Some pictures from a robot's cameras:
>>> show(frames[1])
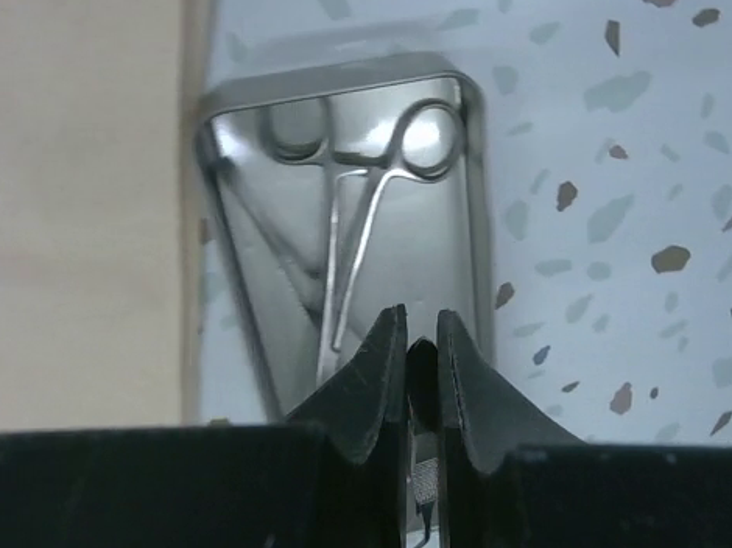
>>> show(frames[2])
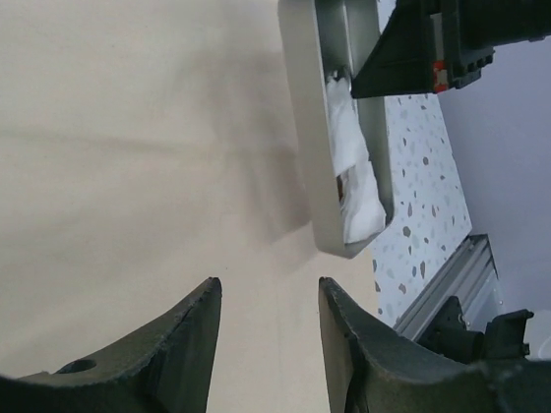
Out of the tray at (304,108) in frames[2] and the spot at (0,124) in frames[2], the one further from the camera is the tray at (304,108) in frames[2].
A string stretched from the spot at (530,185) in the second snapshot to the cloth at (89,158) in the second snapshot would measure 0.68 m.
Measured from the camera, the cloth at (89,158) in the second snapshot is 0.26 m away.
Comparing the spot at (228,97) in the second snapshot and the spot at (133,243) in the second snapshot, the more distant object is the spot at (228,97) in the second snapshot.
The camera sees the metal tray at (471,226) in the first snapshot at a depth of 0.23 m.
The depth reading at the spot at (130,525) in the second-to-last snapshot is 0.03 m.
